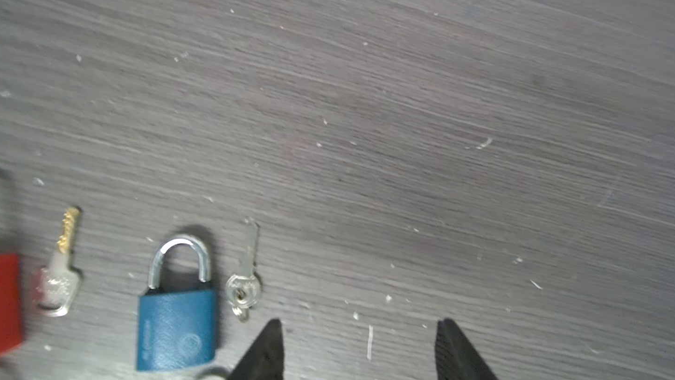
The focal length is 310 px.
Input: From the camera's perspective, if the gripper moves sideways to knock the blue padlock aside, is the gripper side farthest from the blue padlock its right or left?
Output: Right.
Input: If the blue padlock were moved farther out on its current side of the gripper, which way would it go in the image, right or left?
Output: Left.
